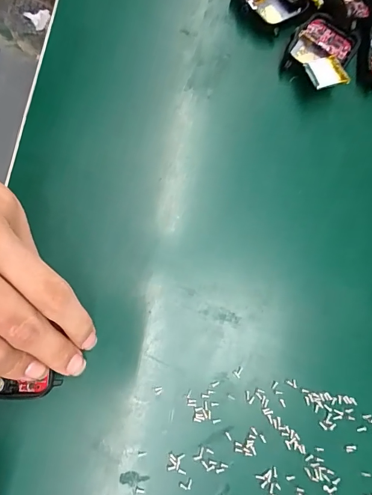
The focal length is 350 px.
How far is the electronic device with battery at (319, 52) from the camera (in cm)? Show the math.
Opposite edges: (288, 43), (349, 80)
True span ≈ 4.5 cm
Apparent span = √((349 - 288)² + (80 - 43)²) = 71 px
Distance = focal length × true span / apparent span = 350 × 4.5 / 71 = 22.2 cm
